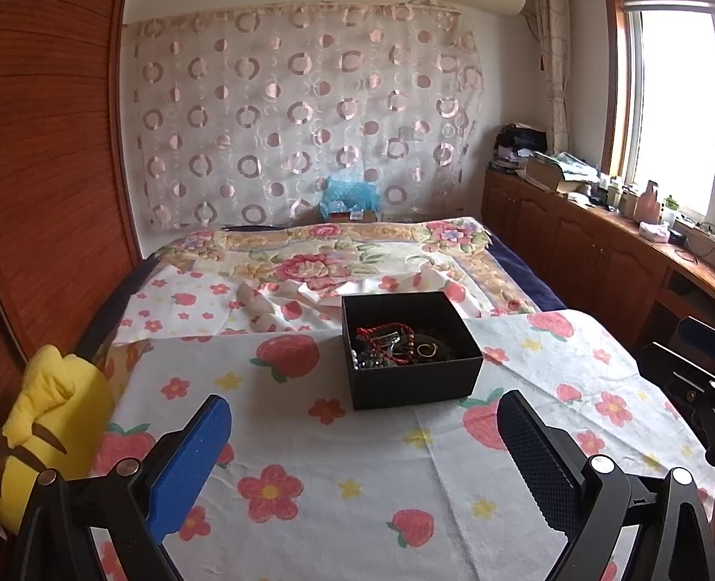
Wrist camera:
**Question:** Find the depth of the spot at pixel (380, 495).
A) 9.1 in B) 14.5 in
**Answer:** A) 9.1 in

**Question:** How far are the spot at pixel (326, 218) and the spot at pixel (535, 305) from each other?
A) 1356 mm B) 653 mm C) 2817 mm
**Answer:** A) 1356 mm

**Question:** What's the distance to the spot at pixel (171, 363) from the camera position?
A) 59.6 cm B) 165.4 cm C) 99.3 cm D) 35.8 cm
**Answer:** D) 35.8 cm

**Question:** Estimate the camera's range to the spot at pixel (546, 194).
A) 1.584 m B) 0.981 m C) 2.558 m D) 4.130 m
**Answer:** A) 1.584 m

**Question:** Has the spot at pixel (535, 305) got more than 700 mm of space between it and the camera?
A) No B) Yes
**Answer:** B) Yes

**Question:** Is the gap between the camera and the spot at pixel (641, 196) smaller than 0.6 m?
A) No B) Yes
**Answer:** A) No

